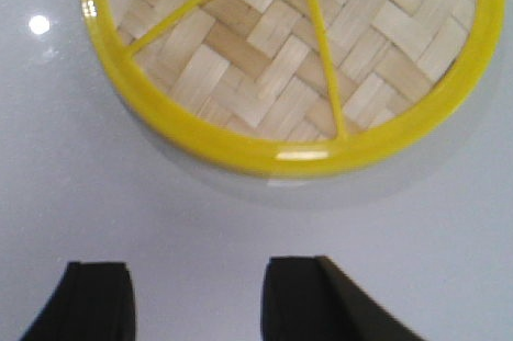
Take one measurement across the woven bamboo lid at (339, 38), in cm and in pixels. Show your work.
Physical size ≈ 20.1 cm
Endpoints: (93, 38), (495, 38)
Size in the image = 495 - 93 = 402 px
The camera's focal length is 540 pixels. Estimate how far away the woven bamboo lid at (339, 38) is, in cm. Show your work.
Depth = focal length · physical size / size in the image = 540 · 20.1 / 402 = 27.0 cm
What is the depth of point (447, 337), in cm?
25.3
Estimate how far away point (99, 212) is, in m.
0.270
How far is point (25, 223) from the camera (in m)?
0.269
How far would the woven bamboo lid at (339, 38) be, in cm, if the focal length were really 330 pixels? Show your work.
Depth = focal length · physical size / size in the image = 330 · 20.1 / 402 = 16.5 cm
